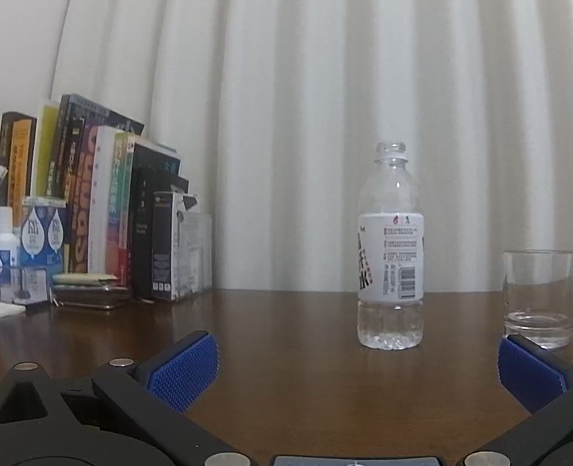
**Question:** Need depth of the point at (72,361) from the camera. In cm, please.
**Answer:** Around 30.6 centimetres.

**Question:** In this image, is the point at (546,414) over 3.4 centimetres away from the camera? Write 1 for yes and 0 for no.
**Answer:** 1

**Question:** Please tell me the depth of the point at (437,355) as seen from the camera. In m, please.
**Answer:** Around 0.338 metres.

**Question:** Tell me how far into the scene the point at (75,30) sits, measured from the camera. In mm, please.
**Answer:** Around 872 millimetres.

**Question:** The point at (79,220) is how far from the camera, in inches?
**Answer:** Around 23.6 inches.

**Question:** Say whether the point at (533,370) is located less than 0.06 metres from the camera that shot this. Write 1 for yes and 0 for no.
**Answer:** 0

